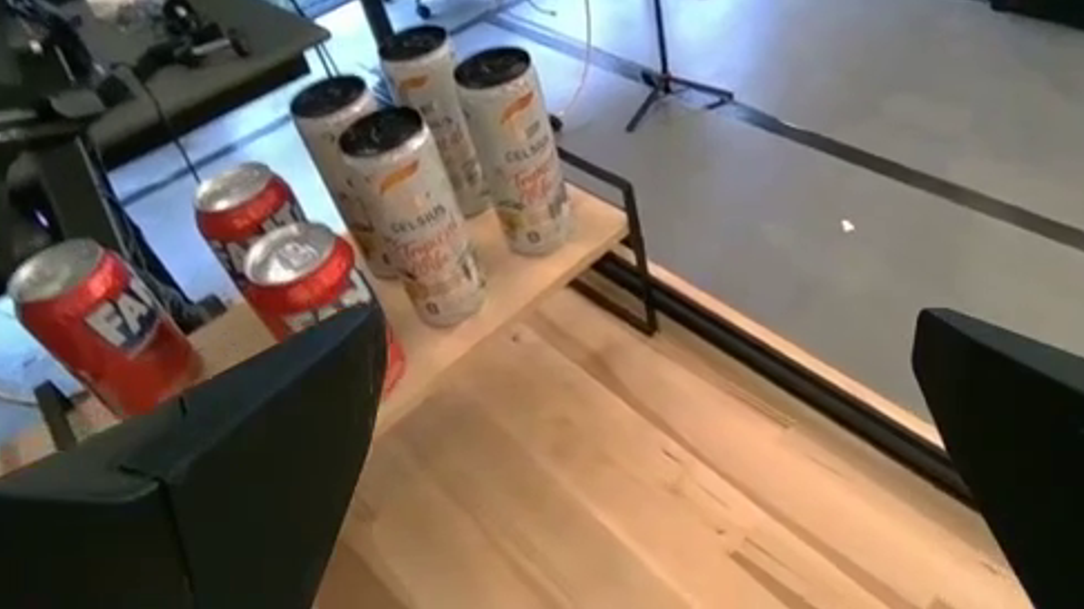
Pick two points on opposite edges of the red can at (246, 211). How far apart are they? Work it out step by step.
Actual span ≈ 6.3 cm
Opposite edges: (212, 246), (279, 178)
Span in pixels = √((279 - 212)² + (246 - 178)²) = 95 px
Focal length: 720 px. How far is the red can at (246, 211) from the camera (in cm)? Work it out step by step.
Depth = focal length · actual span / span in pixels = 720 · 6.3 / 95 = 47.7 cm
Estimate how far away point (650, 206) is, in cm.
219.9
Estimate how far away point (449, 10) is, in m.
3.533
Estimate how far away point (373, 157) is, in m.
0.434
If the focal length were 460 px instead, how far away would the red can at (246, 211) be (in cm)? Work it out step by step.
Depth = focal length · actual span / span in pixels = 460 · 6.3 / 95 = 30.5 cm
